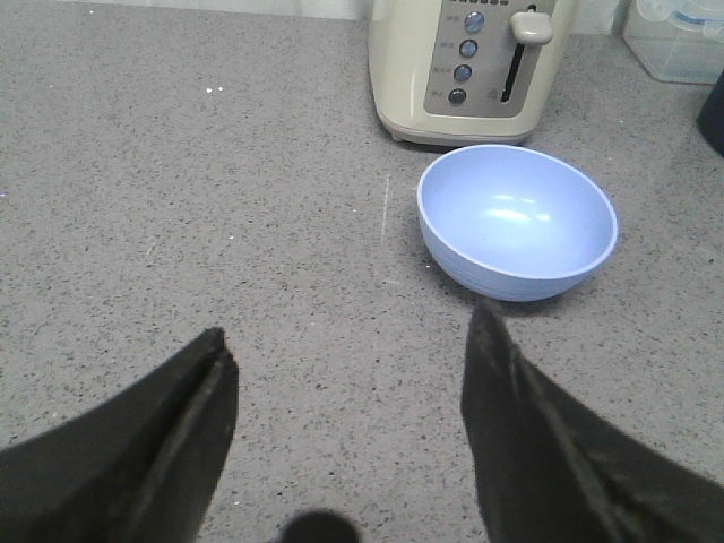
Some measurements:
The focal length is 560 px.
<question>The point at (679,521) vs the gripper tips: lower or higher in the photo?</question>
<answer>lower</answer>
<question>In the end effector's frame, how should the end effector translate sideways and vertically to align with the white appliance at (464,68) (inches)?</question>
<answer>3.3 right, then 2.0 up</answer>
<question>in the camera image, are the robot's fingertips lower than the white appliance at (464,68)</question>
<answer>yes</answer>
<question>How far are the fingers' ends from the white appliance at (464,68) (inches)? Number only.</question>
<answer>14.6</answer>
